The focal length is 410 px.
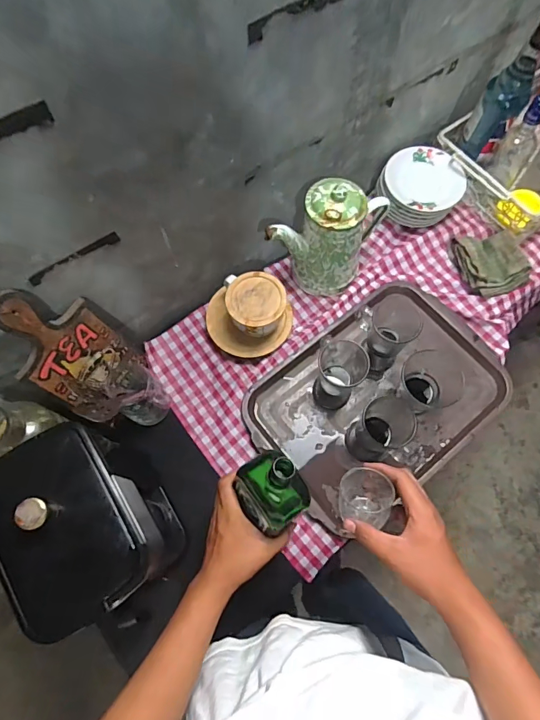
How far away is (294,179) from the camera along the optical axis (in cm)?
69.1

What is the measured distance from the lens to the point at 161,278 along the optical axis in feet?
2.276

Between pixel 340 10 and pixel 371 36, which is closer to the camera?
pixel 340 10

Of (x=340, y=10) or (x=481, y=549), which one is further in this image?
(x=481, y=549)

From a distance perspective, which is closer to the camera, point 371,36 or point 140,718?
point 140,718

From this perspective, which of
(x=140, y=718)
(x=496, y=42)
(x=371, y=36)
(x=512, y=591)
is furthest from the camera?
(x=512, y=591)

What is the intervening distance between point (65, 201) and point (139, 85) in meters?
0.150

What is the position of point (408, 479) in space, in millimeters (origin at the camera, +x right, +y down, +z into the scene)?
(148, 128, 439)

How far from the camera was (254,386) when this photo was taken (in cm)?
73.7

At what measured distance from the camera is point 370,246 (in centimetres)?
83.7

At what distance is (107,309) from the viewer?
0.658m

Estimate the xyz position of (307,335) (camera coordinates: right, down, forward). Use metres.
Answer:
(0.070, -0.046, 0.765)

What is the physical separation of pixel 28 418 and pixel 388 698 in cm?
58.0

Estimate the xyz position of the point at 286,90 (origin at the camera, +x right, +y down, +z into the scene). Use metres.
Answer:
(0.022, -0.351, 0.537)

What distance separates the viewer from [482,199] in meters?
0.814

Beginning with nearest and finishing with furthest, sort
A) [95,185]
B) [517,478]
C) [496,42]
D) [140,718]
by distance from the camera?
[140,718]
[95,185]
[496,42]
[517,478]

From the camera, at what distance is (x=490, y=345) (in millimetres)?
763

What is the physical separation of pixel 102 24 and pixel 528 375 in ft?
5.413

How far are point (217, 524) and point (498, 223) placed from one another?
0.755 meters

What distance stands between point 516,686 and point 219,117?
644 mm

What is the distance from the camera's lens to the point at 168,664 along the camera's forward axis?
1.357 feet

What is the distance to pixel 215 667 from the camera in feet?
1.545

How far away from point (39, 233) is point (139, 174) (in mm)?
139
